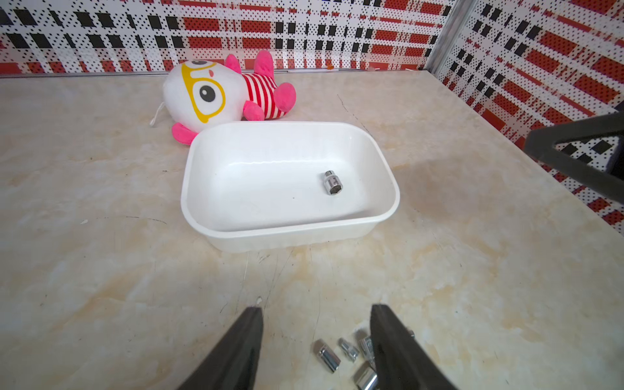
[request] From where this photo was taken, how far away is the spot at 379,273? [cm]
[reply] about 27.5 cm
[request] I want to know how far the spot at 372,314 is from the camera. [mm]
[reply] about 93 mm
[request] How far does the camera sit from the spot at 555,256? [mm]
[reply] about 337 mm
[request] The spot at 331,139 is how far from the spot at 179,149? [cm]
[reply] about 23.8 cm
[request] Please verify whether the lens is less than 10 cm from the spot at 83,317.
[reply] no
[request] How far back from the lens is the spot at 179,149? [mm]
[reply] about 342 mm
